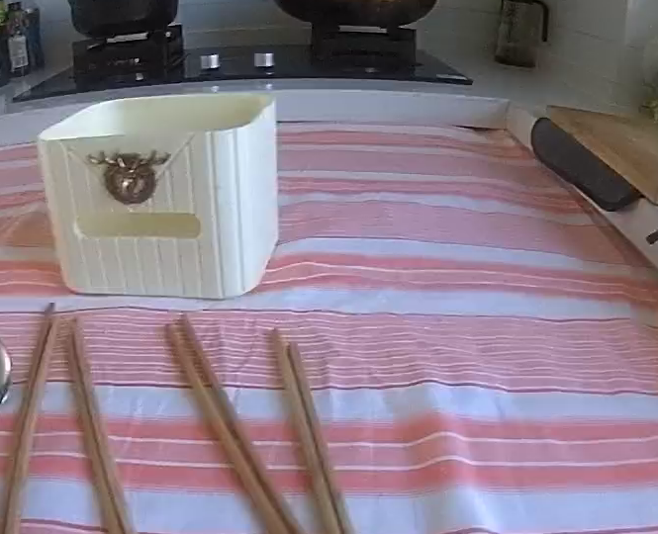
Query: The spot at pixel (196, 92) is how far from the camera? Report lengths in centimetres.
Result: 86.2cm.
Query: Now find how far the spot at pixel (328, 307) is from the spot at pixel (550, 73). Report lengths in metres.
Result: 1.012m.
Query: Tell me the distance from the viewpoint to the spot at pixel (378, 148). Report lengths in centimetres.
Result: 77.7cm.
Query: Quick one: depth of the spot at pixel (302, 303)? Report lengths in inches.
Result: 17.0in.
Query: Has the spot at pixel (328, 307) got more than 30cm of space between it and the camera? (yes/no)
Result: Yes.
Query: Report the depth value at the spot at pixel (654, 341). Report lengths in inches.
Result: 15.8in.
